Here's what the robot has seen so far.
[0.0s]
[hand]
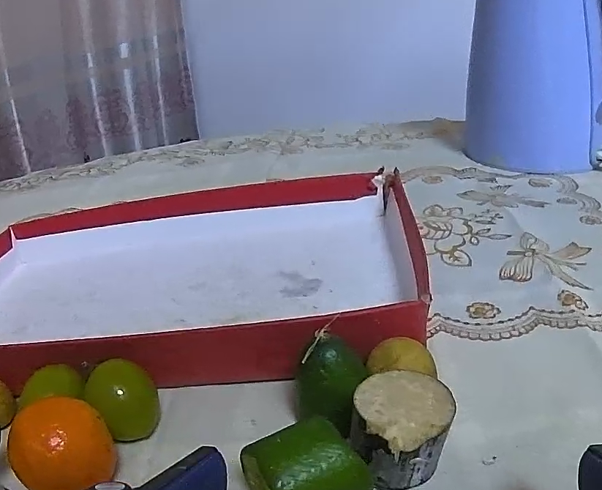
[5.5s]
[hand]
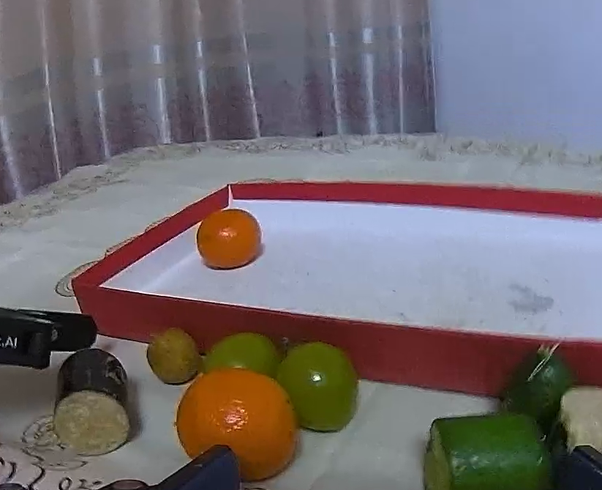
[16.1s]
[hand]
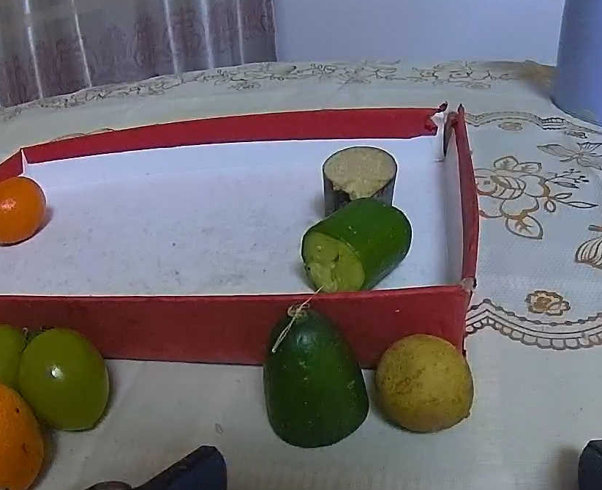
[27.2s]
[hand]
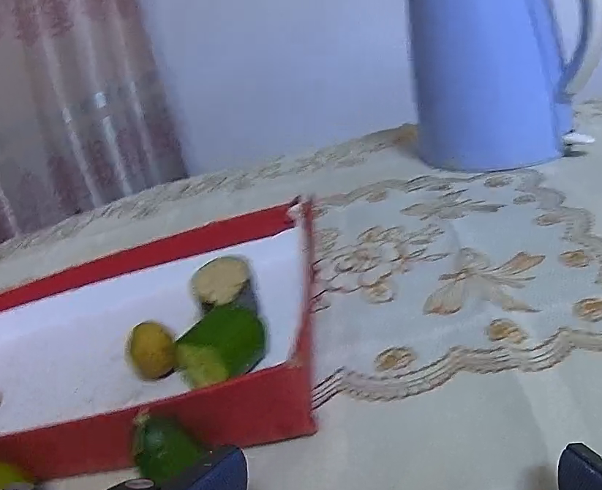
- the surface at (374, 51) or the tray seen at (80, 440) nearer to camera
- The tray seen at (80, 440), it seems.
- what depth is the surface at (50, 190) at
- Looks like 45.1 inches.
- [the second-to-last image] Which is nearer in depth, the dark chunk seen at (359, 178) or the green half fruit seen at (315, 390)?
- It's the green half fruit.
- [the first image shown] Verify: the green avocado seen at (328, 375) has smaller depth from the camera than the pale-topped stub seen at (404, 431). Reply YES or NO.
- NO.
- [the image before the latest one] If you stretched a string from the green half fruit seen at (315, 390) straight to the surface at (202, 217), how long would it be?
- Approximately 6.7 inches.
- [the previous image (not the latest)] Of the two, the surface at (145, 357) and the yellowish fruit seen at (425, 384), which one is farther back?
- The surface at (145, 357), it's more distant.
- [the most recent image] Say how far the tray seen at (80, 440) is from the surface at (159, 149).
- It comes to 51.9 inches.
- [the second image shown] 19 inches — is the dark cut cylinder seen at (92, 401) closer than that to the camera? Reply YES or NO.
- YES.
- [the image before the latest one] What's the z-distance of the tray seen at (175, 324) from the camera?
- The camera is 7.2 inches from the tray seen at (175, 324).
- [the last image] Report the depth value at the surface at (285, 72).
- 47.9 inches, roughly.
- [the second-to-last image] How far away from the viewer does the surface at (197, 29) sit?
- Somewhere near 49.6 inches.
